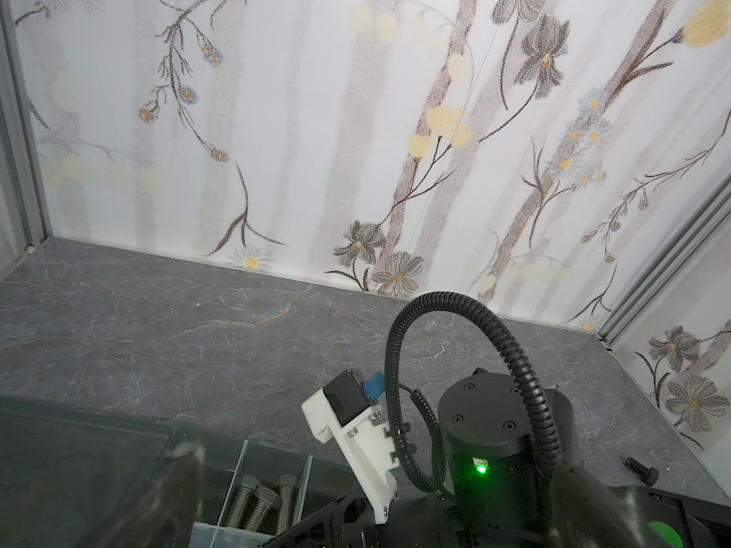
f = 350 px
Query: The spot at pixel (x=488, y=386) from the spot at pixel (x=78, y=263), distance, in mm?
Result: 587 mm.
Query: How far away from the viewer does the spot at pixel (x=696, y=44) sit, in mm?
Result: 557 mm.
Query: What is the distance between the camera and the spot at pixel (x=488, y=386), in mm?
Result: 204 mm.
